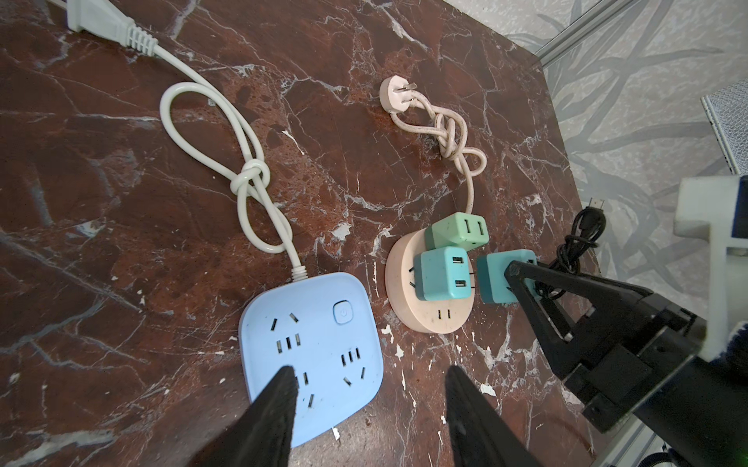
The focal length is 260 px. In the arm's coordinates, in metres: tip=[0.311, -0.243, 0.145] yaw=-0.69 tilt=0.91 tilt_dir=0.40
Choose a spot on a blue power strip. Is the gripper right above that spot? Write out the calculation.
Blue power strip: at (312, 351)
Where the gripper would land: (291, 354)
Gap right in the picture ~ 0.014 m
Gap up in the picture ~ 0.001 m
Picture right, in the arm's axes = (cos(yaw), sin(yaw)) = (cos(-0.69), sin(-0.69)) = (0.771, -0.637)
Picture up, in the arm's axes = (-sin(yaw), cos(yaw)) = (0.637, 0.771)
Move = gap right * picture right + gap up * picture up = 0.014 * (0.771, -0.637) + 0.001 * (0.637, 0.771) = (0.011, -0.008) m
Goal = tip + move = (0.311, -0.243) + (0.011, -0.008) = (0.322, -0.251) m
Length of the move = sqrt(0.011**2 + (-0.008)**2) = 0.014 m
Lined up (within 0.02 m)? 0.014 < 0.02, so yes
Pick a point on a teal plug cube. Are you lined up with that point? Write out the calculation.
Teal plug cube: at (495, 281)
Where the gripper would land: (291, 354)
Gap right in the picture ~ 0.159 m
Gap up in the picture ~ 0.052 m
Picture right, in the arm's axes = (cos(yaw), sin(yaw)) = (cos(-0.69), sin(-0.69)) = (0.771, -0.637)
Picture up, in the arm's axes = (-sin(yaw), cos(yaw)) = (0.637, 0.771)
Move = gap right * picture right + gap up * picture up = 0.159 * (0.771, -0.637) + 0.052 * (0.637, 0.771) = (0.156, -0.061) m
Goal = tip + move = (0.311, -0.243) + (0.156, -0.061) = (0.467, -0.304) m
Length of the move = sqrt(0.156**2 + (-0.061)**2) = 0.168 m
Lined up (within 0.02 m)? 0.168 >= 0.02, so no
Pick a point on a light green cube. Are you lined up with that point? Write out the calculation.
Light green cube: at (454, 234)
Where the gripper would land: (291, 354)
Gap right in the picture ~ 0.122 m
Gap up in the picture ~ 0.089 m
Picture right, in the arm's axes = (cos(yaw), sin(yaw)) = (cos(-0.69), sin(-0.69)) = (0.771, -0.637)
Picture up, in the arm's axes = (-sin(yaw), cos(yaw)) = (0.637, 0.771)
Move = gap right * picture right + gap up * picture up = 0.122 * (0.771, -0.637) + 0.089 * (0.637, 0.771) = (0.151, -0.009) m
Goal = tip + move = (0.311, -0.243) + (0.151, -0.009) = (0.462, -0.252) m
Length of the move = sqrt(0.151**2 + (-0.009)**2) = 0.151 m
Lined up (within 0.02 m)? 0.151 >= 0.02, so no
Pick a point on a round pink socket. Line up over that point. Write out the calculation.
Round pink socket: at (429, 308)
Where the gripper would land: (291, 354)
Gap right in the picture ~ 0.127 m
Gap up in the picture ~ 0.031 m
Picture right, in the arm's axes = (cos(yaw), sin(yaw)) = (cos(-0.69), sin(-0.69)) = (0.771, -0.637)
Picture up, in the arm's axes = (-sin(yaw), cos(yaw)) = (0.637, 0.771)
Move = gap right * picture right + gap up * picture up = 0.127 * (0.771, -0.637) + 0.031 * (0.637, 0.771) = (0.118, -0.057) m
Goal = tip + move = (0.311, -0.243) + (0.118, -0.057) = (0.429, -0.300) m
Length of the move = sqrt(0.118**2 + (-0.057)**2) = 0.131 m
Lined up already (within 0.02 m)? 0.131 >= 0.02, so no
